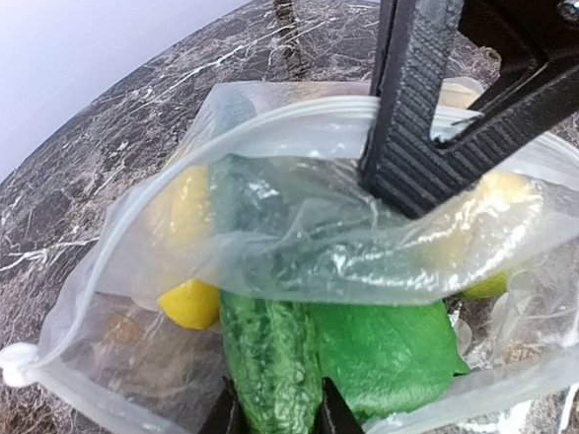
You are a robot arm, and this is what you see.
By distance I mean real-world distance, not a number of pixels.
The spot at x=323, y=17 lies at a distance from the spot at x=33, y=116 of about 46 cm.
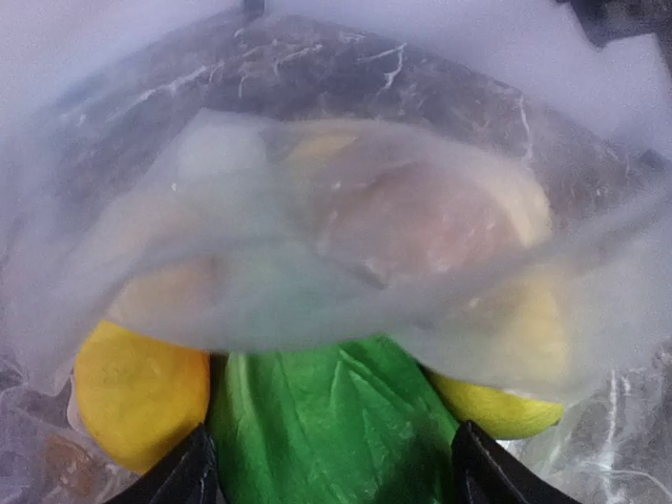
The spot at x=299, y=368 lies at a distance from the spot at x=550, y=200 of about 27 cm.
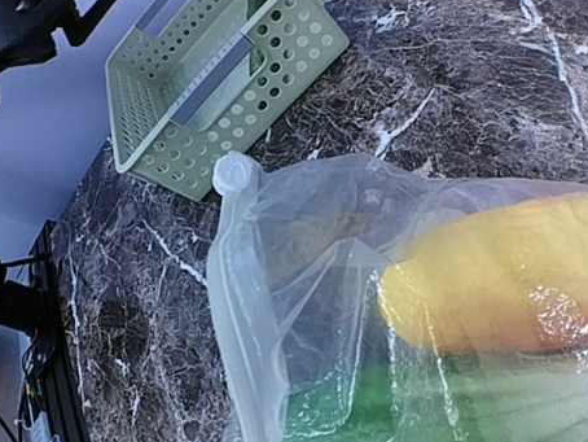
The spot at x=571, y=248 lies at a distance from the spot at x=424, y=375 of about 8 cm.
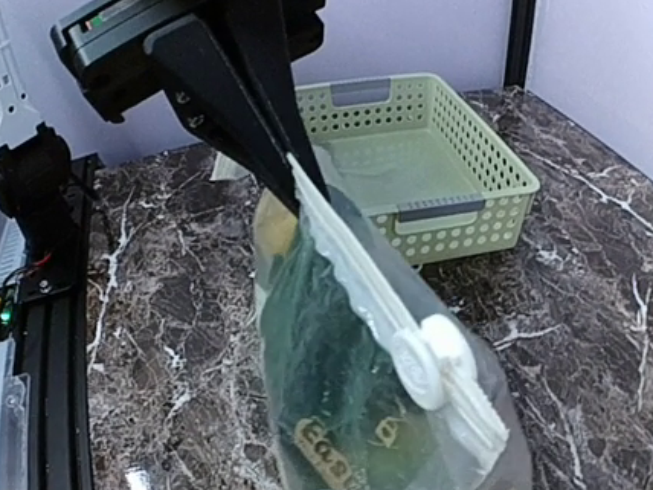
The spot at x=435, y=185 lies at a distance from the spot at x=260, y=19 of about 47 cm.
